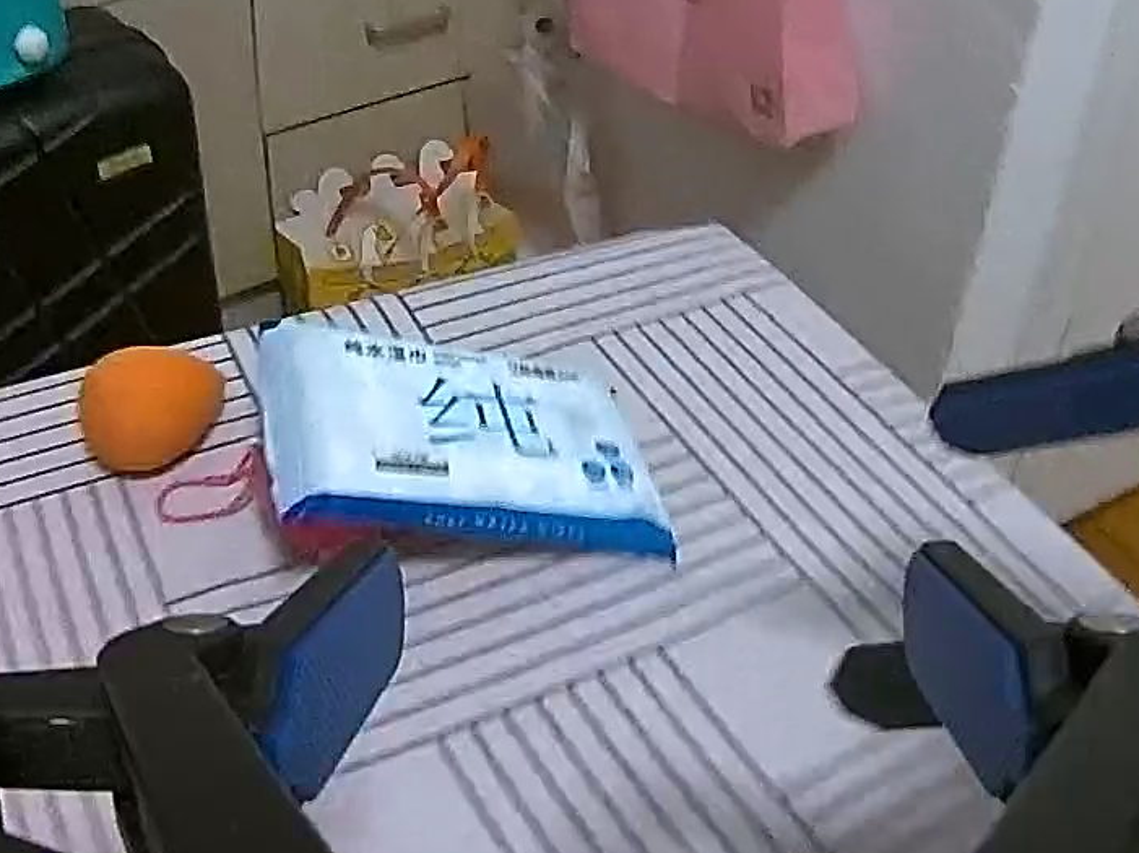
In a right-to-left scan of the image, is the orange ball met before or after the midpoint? after
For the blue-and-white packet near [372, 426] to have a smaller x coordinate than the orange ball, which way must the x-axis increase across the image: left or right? left
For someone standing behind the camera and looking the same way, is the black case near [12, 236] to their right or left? left
